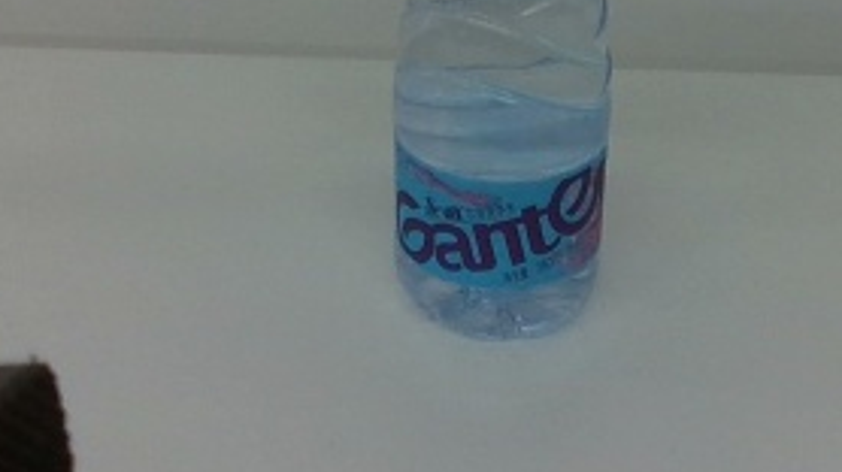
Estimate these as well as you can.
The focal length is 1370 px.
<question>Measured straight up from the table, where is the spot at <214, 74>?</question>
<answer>about 0.0 inches</answer>
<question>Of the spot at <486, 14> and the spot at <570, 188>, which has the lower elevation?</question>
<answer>the spot at <570, 188></answer>
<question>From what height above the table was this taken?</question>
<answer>about 10.6 inches</answer>
